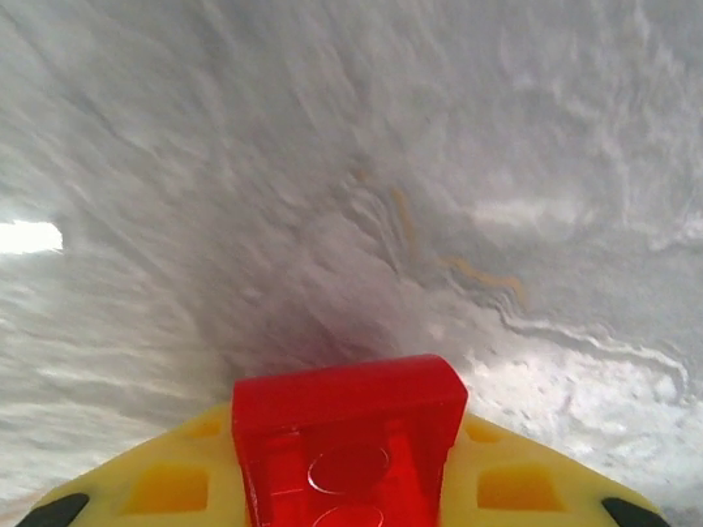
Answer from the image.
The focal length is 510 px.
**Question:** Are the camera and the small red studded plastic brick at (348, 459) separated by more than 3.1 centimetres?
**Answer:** yes

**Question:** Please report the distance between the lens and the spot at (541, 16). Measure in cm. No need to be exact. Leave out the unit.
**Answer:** 8

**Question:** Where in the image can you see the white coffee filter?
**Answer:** can't see any white coffee filter

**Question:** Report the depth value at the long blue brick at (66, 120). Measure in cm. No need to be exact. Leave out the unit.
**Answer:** can't see any long blue brick

